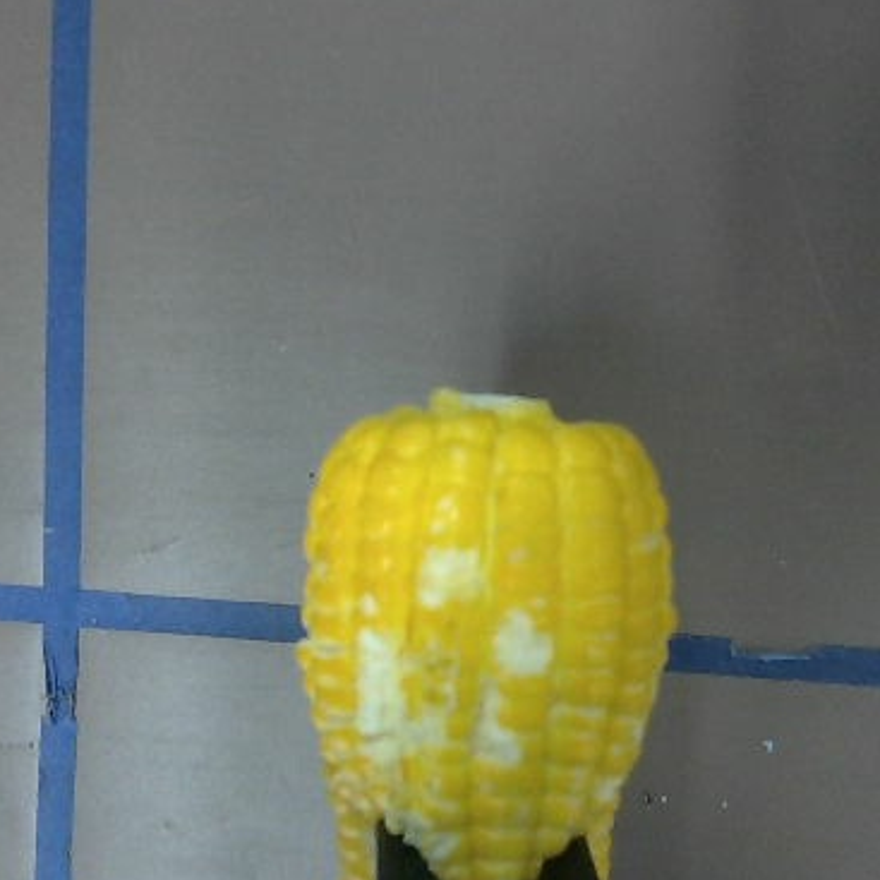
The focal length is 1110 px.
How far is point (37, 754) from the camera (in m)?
0.302
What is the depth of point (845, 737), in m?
0.285
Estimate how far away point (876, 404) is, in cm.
27.6
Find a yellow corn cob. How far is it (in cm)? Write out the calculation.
Position in the image: (487, 595)
Edge pixels: (314, 720), (642, 735)
Size in the image = sqrt((642 - 314)^2 + (735 - 720)^2) = 328 px
Actual size ≈ 4.3 cm
Distance = focal length * actual size / size in the image = 1110 * 4.3 / 328 = 14.6 cm
